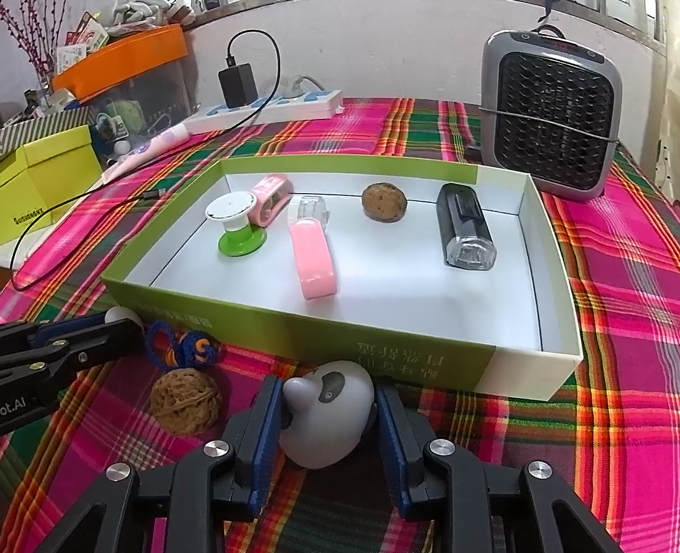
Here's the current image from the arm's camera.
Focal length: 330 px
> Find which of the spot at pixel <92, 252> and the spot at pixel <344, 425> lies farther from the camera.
spot at pixel <92, 252>
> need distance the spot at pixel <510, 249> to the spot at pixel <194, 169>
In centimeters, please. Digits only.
33.0
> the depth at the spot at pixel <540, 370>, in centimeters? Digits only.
10.5
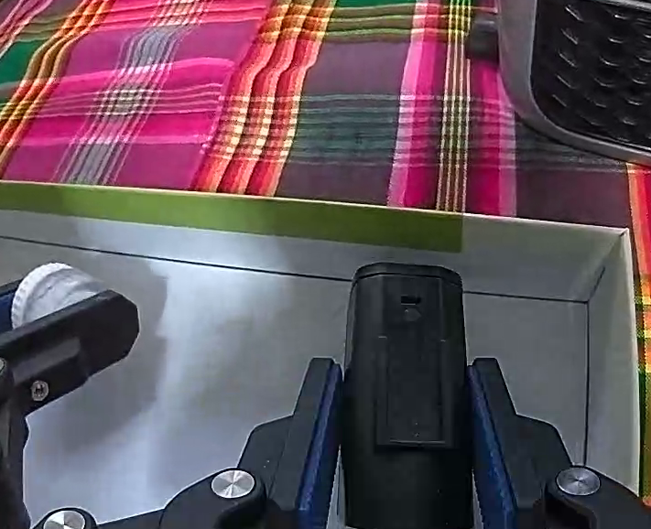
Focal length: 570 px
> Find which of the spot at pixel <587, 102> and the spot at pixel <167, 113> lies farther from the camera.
spot at pixel <167, 113>
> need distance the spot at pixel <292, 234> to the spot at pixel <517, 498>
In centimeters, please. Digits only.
8.9
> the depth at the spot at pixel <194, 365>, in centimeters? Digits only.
15.2
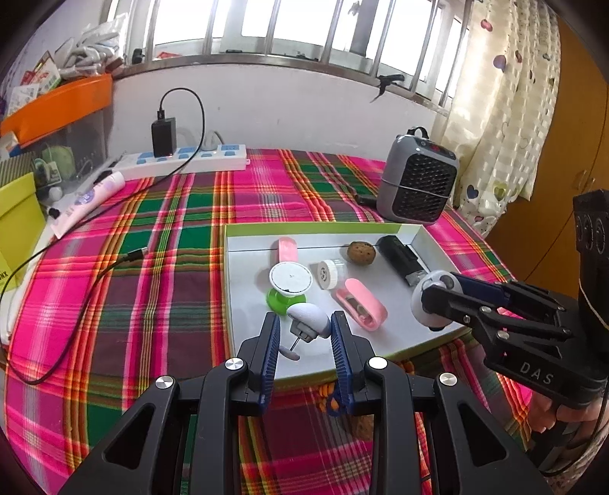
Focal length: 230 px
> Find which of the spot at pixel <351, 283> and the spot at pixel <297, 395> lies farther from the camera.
spot at pixel <351, 283>
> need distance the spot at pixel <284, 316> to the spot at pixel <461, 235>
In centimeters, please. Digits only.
36.5
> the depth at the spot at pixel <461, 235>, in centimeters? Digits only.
36.4
